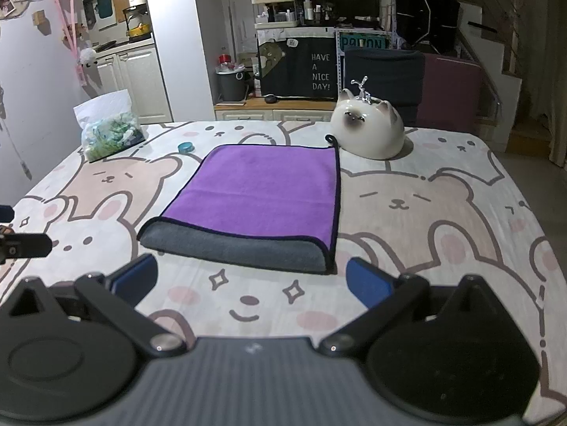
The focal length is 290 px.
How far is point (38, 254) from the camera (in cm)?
17.3
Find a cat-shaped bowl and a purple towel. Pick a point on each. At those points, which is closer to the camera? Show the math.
Cat-shaped bowl: at (369, 130), depth: about 54.3 cm
Purple towel: at (262, 206), depth: about 48.8 cm
Comparison: 48.8 < 54.3
Closer to the camera: purple towel
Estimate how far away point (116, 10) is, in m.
2.43
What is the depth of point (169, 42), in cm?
211.6
